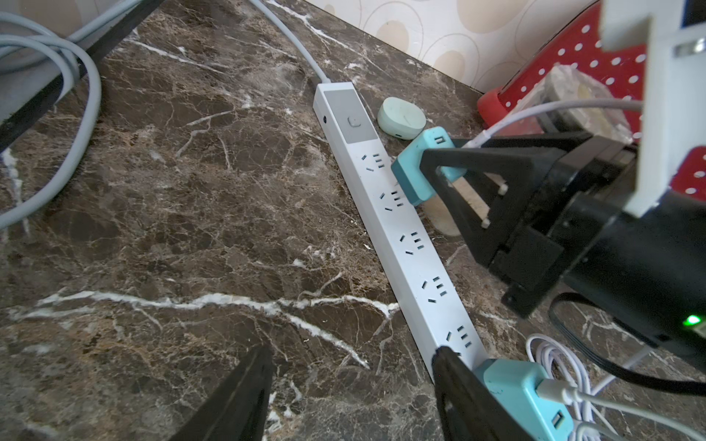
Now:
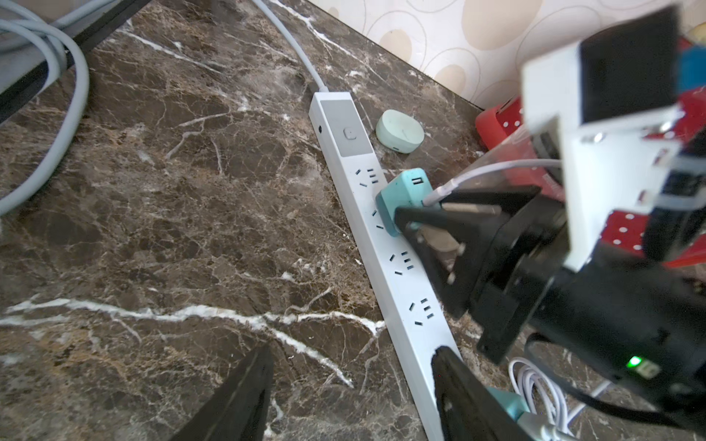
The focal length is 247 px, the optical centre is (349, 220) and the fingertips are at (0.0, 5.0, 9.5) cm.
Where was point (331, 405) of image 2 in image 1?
[348, 385]
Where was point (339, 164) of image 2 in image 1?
[345, 151]
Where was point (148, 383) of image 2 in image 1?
[170, 368]
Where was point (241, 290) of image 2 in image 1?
[254, 278]
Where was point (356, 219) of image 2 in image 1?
[364, 203]
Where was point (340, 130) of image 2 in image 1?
[344, 118]
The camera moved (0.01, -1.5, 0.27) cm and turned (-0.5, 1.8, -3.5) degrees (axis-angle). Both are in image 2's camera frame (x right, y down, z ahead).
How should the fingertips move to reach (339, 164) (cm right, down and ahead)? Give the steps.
In image 1: (345, 151)
Lens distortion: small, but non-square pixels can throw off triangulation
Estimated depth ≈ 24.3 cm
Right of the camera ≈ -1.0 cm
Down from the camera ≈ -5.1 cm
From the fingertips = (right, down, depth) - fingertips = (-1.0, -5.1, 24.3) - (0.0, 5.0, 9.5) = (-1.0, -10.1, 14.8) cm
Is that point where the fingertips would close? no
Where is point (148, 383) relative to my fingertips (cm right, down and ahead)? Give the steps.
In image 1: (170, 368)
Lens distortion: small
With the camera's turn undone = (170, 368) rotated by (0.5, -1.8, 3.5) degrees = (150, 357)
Disparity in y = 357 - 383 = -26 px
Pixels from centre = 357 - 220 = 137 px
Depth = (focal length × move down - pixels from centre × move ahead) / disparity = (247 × (-1.5) - 137 × 0.27) / (-26) = (-370.5 - 36.99) / (-26) = -407.49 / (-26) = 15.7 cm
Right of the camera ≈ -12.9 cm
Down from the camera ≈ 9.7 cm
From the fingertips = (right, down, depth) - fingertips = (-12.9, 9.7, 15.7) - (0.0, 5.0, 9.5) = (-12.9, 4.7, 6.2) cm
Is that point where the fingertips would close? no
